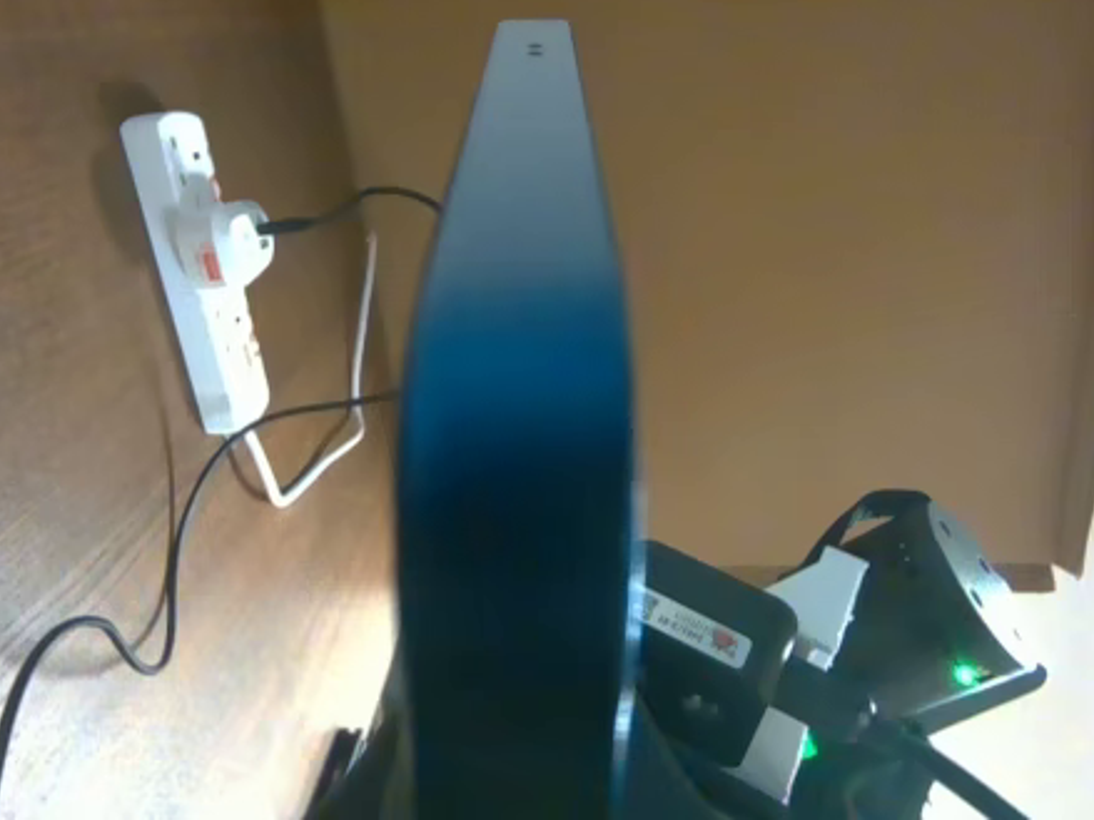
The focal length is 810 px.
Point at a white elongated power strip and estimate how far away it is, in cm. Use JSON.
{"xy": [165, 135], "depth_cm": 47.7}
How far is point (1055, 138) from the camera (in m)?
0.78
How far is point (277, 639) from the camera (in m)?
0.62
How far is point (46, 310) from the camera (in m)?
0.40
